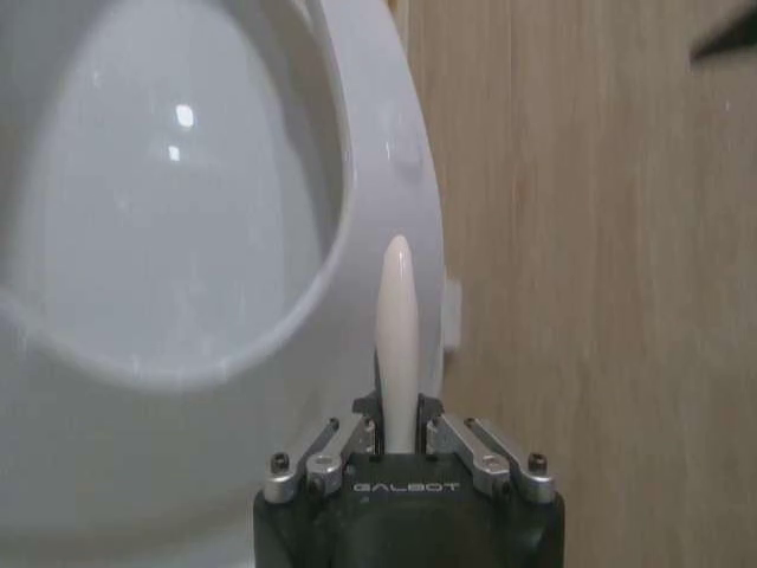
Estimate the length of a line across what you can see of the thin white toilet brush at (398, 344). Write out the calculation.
Physical size ~ 2.0 cm
Edges: (376, 344), (419, 344)
Size in pixels = 419 - 376 = 43 px
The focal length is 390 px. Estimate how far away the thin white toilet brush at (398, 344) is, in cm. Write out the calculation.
Depth = focal length * physical size / size in pixels = 390 * 2.0 / 43 = 18.1 cm
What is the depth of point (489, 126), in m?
0.654
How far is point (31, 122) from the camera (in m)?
0.235
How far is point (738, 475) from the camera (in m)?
0.372
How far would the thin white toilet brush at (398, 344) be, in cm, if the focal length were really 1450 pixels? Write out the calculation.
Depth = focal length * physical size / size in pixels = 1450 * 2.0 / 43 = 67.4 cm
